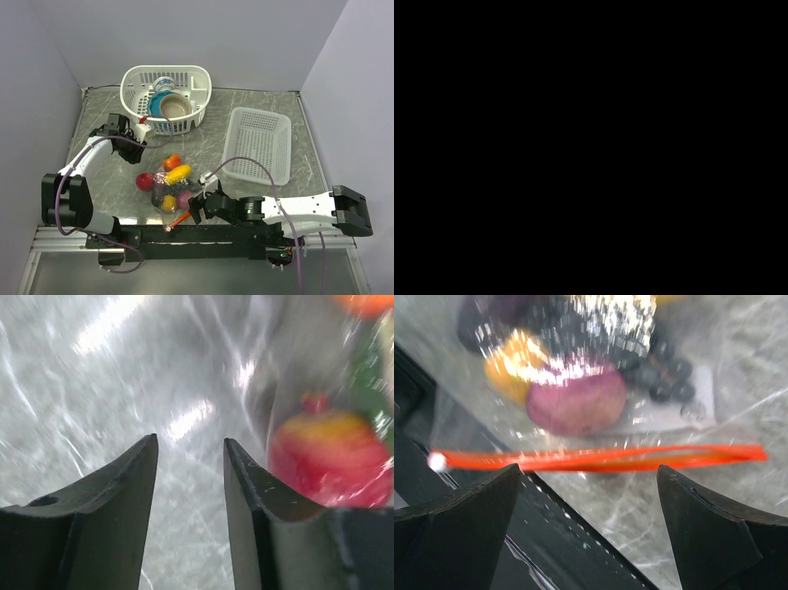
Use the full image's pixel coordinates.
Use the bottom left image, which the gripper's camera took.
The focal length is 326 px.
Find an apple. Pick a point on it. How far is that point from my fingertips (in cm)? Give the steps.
Where the fingertips would meet: at (189, 444), depth ~ 14.9 cm
Apple: at (328, 457), depth ~ 17.1 cm
Ahead = object depth - fingertip depth = 17.1 - 14.9 = 2.2 cm
Right of the fingertips ~ 7.2 cm
Down from the fingertips ~ 0.9 cm
Total distance = sqrt(ahead**2 + right**2 + down**2) = sqrt(2.2**2 + 7.2**2 + 0.9**2) = 7.6 cm
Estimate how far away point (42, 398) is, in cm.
22.3
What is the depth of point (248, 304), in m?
0.203
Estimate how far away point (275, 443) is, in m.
0.193
